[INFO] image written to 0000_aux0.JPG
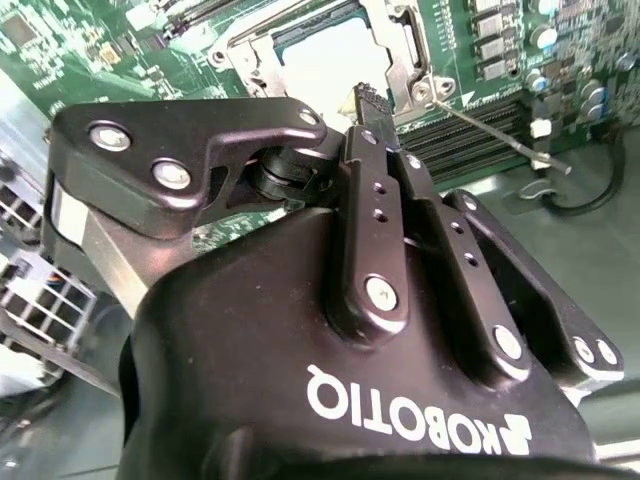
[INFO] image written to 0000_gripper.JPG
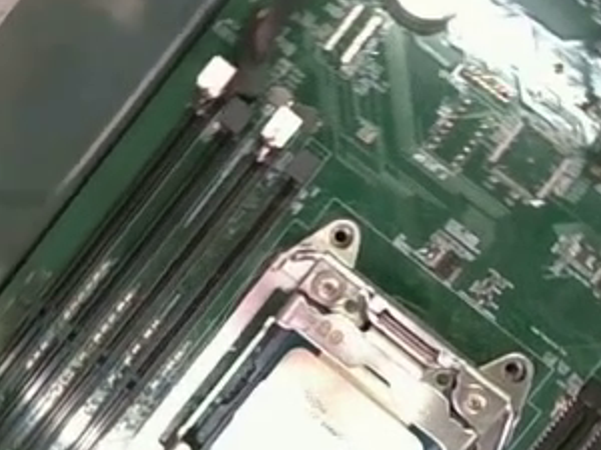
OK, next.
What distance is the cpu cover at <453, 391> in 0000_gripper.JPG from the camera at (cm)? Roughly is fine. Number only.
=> 21
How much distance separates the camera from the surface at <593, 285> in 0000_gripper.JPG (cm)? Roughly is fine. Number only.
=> 21
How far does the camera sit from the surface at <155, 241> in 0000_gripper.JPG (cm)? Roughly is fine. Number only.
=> 21
